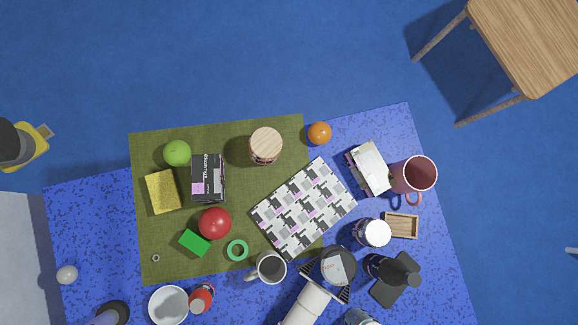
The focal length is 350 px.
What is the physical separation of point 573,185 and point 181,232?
74.17 inches

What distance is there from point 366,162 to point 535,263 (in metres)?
1.315

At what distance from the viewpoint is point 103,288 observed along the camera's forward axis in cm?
84.0

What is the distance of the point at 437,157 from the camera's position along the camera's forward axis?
168.0 centimetres

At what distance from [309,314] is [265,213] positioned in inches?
10.22

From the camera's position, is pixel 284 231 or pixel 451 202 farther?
pixel 451 202

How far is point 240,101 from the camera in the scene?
5.264 feet

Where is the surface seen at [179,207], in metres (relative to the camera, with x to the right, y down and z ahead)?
(-0.269, 0.112, 0.870)

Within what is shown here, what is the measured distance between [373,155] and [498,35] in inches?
31.60

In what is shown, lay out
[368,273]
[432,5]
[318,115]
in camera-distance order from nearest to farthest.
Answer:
1. [368,273]
2. [318,115]
3. [432,5]

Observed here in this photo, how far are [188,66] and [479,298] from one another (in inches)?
66.36

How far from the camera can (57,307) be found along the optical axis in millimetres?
935

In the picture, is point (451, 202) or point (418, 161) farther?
point (451, 202)

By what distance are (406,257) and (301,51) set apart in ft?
3.622

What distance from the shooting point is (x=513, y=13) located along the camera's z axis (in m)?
1.308

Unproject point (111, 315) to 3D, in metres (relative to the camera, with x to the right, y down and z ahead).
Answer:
(-0.388, 0.334, 0.775)

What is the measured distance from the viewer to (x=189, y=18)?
163.5 centimetres

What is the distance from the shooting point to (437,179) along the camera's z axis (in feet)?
5.457

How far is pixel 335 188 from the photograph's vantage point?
93.3 cm

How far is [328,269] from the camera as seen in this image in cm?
76.9

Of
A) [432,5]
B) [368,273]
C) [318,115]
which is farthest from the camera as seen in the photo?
[432,5]

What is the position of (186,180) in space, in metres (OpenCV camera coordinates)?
(-0.261, 0.045, 0.901)
